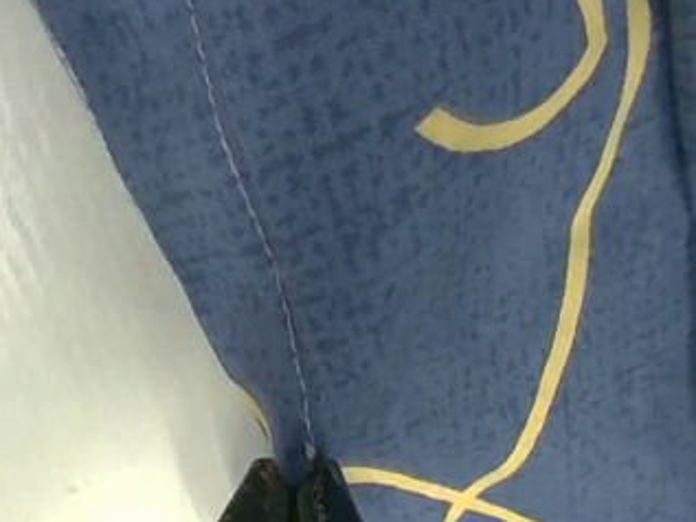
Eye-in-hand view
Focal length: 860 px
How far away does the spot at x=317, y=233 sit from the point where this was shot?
5.1 inches

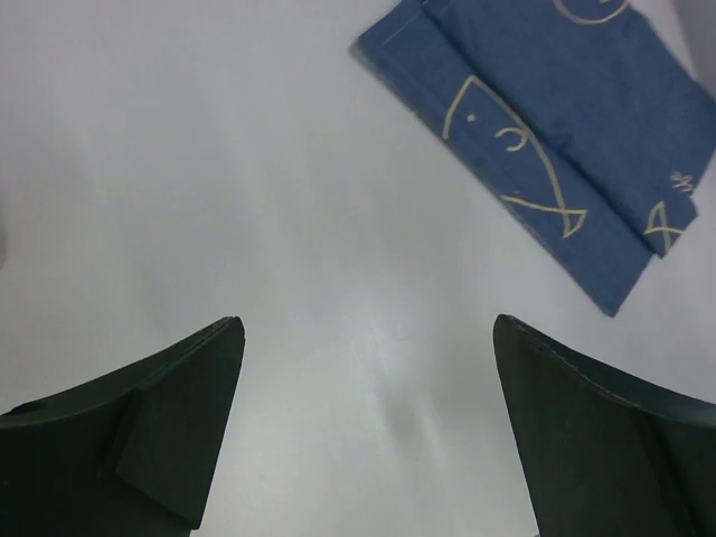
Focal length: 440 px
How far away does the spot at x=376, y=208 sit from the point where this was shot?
16.6 inches

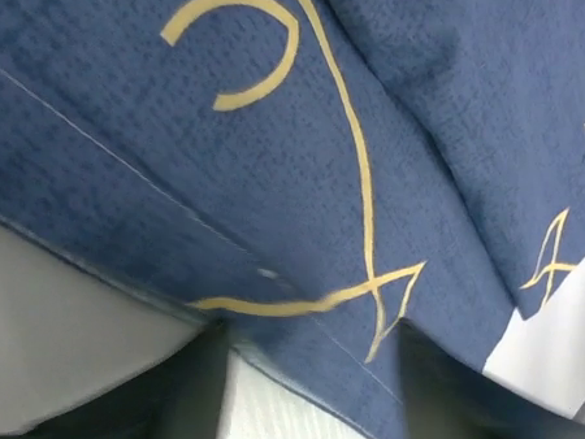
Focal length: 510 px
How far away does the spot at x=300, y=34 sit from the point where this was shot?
5.1 inches

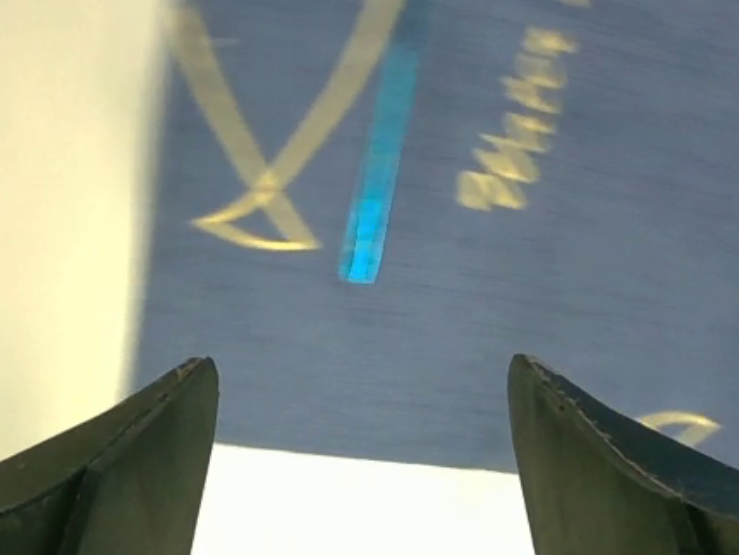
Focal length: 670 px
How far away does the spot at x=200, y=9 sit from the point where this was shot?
10.6 inches

